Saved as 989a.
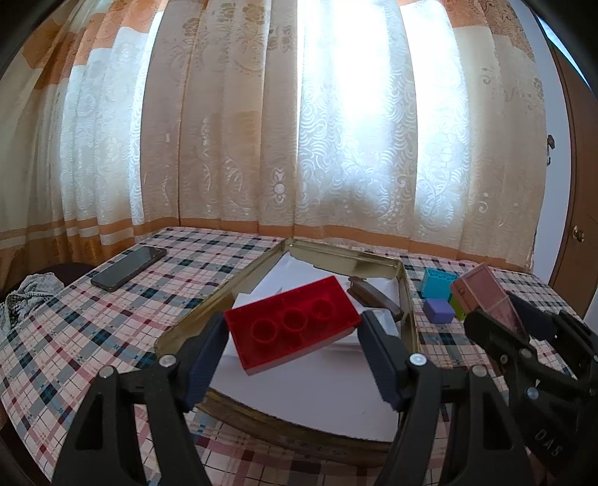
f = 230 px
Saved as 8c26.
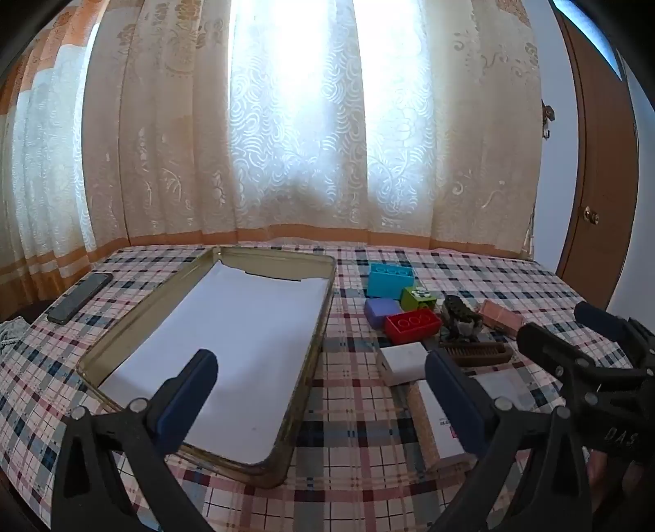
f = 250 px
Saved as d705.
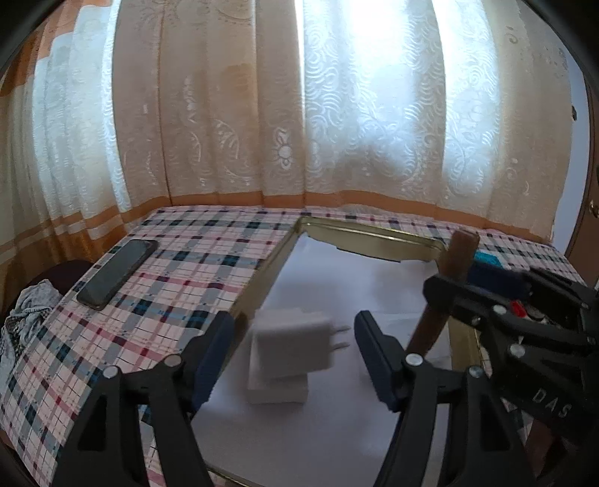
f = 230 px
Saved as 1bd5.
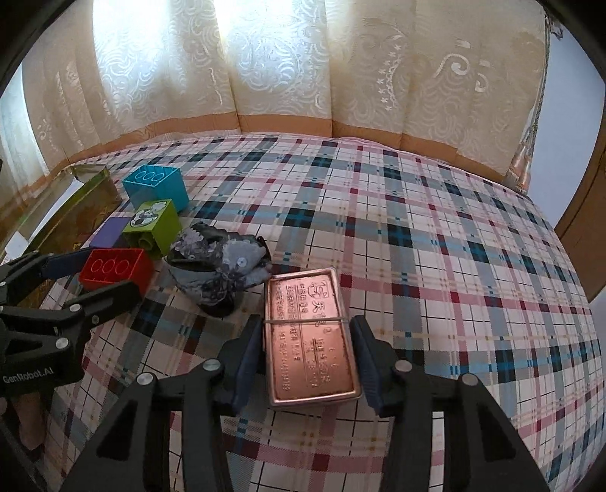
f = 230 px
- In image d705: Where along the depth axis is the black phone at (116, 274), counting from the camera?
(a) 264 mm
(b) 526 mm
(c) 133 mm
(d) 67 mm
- a
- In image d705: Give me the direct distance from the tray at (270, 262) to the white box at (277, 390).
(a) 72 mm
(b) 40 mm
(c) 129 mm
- c
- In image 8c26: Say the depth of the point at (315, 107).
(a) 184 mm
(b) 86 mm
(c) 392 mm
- c
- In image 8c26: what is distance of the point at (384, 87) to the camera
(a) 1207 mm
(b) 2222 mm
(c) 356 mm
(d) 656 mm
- c
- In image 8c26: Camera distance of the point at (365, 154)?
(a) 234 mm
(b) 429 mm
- b
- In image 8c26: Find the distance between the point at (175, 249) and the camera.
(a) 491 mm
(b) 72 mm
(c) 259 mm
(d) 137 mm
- a
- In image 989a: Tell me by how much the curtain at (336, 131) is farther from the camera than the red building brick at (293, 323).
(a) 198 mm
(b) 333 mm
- b
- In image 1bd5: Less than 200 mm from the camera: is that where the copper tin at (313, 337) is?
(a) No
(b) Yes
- b
